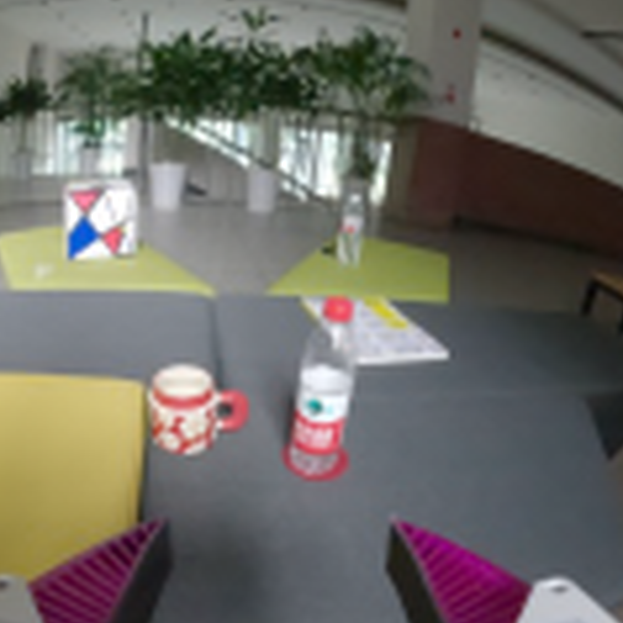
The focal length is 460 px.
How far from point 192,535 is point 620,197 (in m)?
7.171

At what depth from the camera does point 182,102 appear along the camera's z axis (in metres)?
3.485

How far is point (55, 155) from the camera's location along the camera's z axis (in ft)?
23.730

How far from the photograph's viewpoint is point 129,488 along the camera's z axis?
0.457 metres

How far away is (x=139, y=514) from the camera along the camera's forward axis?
0.462 m

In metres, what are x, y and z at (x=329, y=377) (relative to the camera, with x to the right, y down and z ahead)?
(0.021, 0.074, 0.518)

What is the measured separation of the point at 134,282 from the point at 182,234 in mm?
2209

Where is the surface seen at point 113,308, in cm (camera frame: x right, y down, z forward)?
(-44.5, -1.2, 97.9)

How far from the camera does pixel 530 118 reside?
8.589m

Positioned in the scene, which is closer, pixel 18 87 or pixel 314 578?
pixel 314 578

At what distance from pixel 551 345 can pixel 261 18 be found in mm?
3802

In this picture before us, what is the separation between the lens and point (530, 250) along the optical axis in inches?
194.13

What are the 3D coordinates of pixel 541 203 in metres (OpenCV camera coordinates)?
(2.956, -1.437, 5.310)

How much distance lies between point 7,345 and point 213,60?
11.795ft

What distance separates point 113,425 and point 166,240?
272.1cm

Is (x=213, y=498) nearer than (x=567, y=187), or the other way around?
(x=213, y=498)

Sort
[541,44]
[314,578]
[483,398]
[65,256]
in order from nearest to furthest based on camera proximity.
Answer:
[314,578] < [483,398] < [65,256] < [541,44]

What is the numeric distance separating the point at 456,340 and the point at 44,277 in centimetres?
107.2

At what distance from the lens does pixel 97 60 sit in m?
5.090

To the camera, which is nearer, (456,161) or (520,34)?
(456,161)

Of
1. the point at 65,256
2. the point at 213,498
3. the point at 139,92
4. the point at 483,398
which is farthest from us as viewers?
the point at 139,92

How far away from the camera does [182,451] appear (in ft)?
1.857

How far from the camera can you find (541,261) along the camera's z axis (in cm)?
450.9
